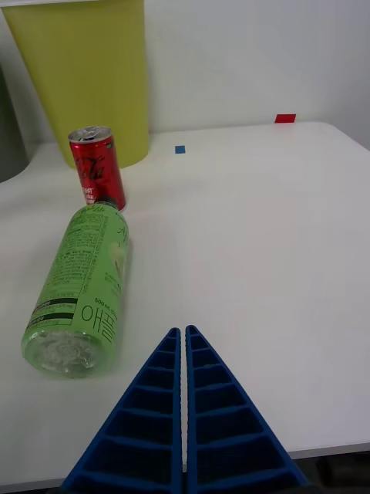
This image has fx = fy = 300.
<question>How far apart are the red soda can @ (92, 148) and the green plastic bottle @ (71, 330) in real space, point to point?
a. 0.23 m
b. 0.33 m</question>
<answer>a. 0.23 m</answer>
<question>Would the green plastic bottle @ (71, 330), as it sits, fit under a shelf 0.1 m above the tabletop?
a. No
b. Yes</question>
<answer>b. Yes</answer>
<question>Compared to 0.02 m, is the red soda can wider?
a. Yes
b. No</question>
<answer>a. Yes</answer>
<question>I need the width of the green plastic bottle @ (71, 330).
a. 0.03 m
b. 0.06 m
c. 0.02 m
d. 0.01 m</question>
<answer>b. 0.06 m</answer>
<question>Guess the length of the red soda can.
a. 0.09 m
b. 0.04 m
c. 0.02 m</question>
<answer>a. 0.09 m</answer>
